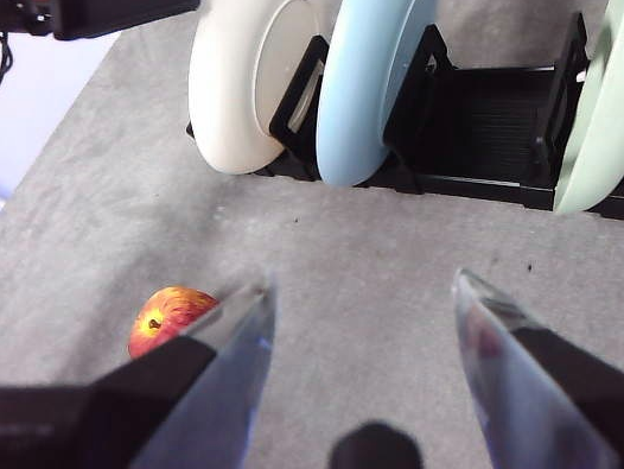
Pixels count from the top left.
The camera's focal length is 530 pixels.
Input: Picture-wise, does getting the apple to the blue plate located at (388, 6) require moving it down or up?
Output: up
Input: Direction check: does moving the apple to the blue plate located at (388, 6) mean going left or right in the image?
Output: right
